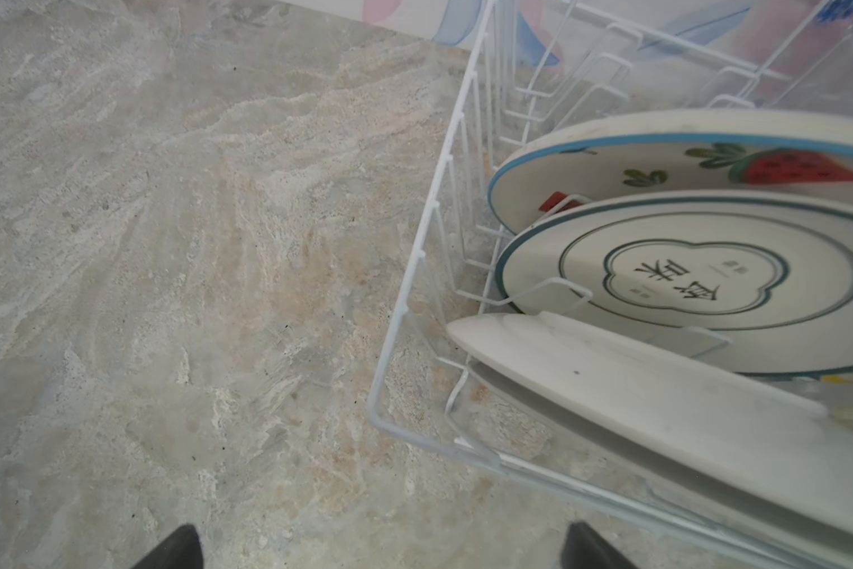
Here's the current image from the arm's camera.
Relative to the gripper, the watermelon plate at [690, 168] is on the right.
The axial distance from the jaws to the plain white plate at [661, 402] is 3.6 centimetres.
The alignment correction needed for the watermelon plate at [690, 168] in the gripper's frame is 13.2 centimetres to the right and 7.3 centimetres up.
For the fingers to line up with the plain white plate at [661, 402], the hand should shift 9.1 centimetres to the right.
